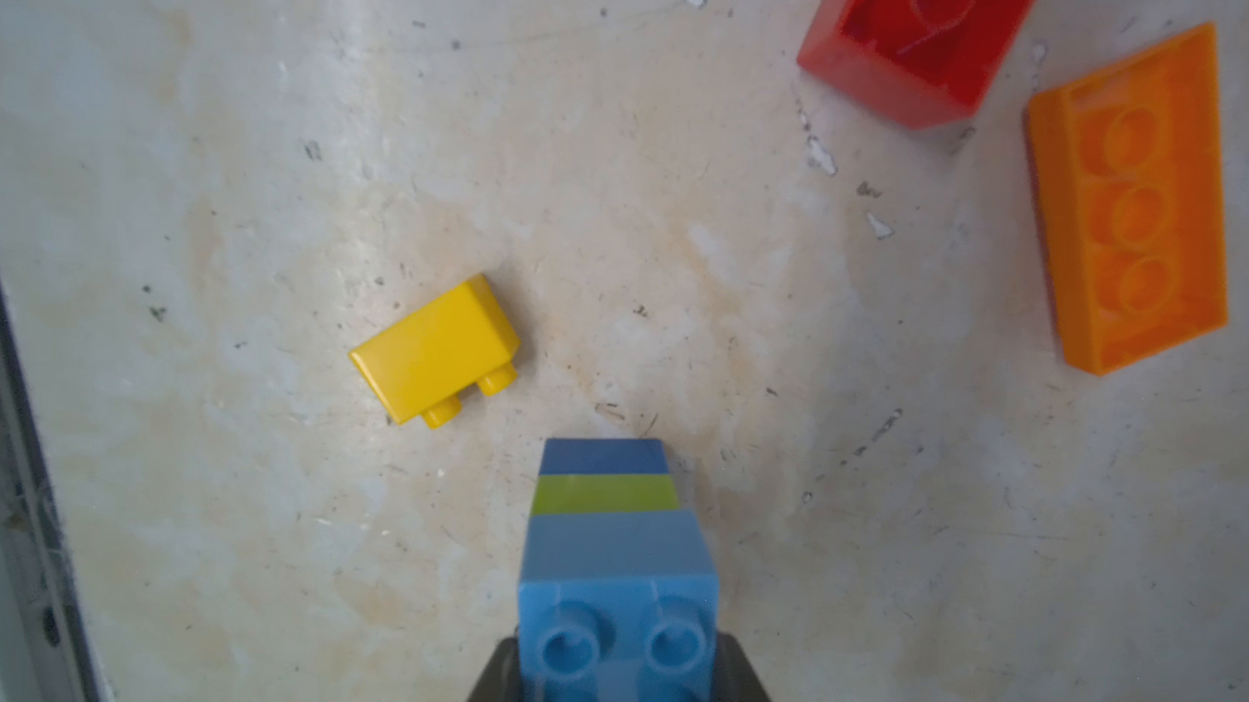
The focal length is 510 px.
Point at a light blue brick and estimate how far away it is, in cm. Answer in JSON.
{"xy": [618, 573], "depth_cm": 8.0}
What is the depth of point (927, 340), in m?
0.13
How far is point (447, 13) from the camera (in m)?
0.11
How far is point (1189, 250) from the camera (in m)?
0.12
